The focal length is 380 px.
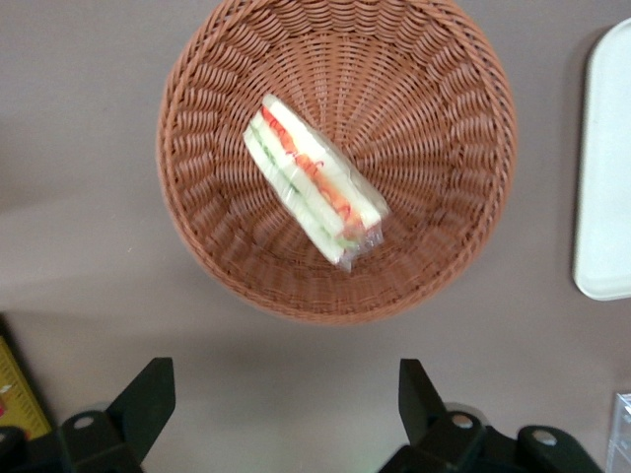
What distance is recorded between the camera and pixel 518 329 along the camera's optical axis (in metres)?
0.43

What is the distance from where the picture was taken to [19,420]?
0.43m

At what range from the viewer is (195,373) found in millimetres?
457

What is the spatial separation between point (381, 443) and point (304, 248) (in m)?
0.29

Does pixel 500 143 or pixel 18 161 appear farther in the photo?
pixel 18 161

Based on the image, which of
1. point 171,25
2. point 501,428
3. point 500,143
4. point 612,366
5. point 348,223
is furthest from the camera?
point 501,428

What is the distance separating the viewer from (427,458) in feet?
0.27

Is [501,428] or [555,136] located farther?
[501,428]

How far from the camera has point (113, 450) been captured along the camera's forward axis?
8.7 centimetres

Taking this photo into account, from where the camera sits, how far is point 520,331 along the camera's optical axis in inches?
16.95

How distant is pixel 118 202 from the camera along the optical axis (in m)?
0.38

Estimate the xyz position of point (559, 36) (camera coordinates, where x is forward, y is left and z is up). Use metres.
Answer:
(0.324, -0.206, 0.175)

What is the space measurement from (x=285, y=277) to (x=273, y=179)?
0.392 ft

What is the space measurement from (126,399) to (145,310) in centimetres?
34.0

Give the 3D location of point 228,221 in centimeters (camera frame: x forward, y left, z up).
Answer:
(36.9, 8.7, 2.0)

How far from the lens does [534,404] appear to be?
468mm

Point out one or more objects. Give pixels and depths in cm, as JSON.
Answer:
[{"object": "round reddish-brown wicker basket", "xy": [444, 148], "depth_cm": 34.7}, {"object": "cream tray", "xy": [606, 168], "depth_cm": 36.3}]

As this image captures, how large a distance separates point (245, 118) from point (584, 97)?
0.30 m
